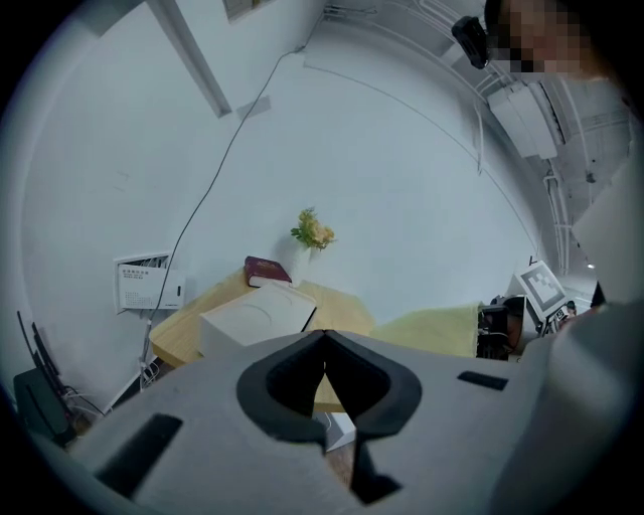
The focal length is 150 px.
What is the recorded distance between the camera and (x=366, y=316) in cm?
61.9

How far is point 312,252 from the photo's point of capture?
776 mm

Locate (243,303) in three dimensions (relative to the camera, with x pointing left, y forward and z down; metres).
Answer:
(0.155, 0.274, 0.090)

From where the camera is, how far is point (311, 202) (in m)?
0.75

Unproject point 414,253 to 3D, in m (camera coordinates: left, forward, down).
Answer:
(-0.568, 0.849, -0.022)

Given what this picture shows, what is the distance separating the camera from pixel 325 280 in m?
0.80

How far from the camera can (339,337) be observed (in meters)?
0.10

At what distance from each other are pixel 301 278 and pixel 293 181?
1.602 ft

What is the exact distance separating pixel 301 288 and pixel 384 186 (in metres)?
0.71

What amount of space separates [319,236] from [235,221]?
1.479ft

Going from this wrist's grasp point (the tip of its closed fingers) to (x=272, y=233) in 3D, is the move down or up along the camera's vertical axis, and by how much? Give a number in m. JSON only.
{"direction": "up", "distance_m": 0.174}

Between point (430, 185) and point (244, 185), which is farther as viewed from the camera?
point (430, 185)

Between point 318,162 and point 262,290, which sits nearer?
point 262,290

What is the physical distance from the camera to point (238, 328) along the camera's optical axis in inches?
8.06

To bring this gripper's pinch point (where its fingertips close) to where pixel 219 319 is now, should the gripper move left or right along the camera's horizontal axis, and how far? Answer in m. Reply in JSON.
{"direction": "left", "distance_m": 0.166}

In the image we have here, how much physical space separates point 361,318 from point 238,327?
0.49 meters

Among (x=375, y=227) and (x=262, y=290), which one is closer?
(x=262, y=290)

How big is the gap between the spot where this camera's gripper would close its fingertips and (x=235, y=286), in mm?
458

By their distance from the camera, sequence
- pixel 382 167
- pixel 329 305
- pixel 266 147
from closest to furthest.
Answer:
pixel 329 305 < pixel 266 147 < pixel 382 167

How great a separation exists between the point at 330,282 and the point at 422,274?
60.6 centimetres

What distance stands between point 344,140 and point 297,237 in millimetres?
633

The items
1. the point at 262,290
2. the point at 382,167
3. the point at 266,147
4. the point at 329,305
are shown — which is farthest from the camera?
the point at 382,167

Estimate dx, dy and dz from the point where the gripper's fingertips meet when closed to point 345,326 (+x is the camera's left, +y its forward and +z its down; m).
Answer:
(-0.072, 0.365, 0.176)

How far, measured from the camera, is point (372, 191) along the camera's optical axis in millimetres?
776

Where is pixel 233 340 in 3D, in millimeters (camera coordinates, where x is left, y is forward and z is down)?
(122, 179, 116)

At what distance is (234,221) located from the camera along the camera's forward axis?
70.3 centimetres

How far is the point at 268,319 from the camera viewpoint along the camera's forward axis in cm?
26.2
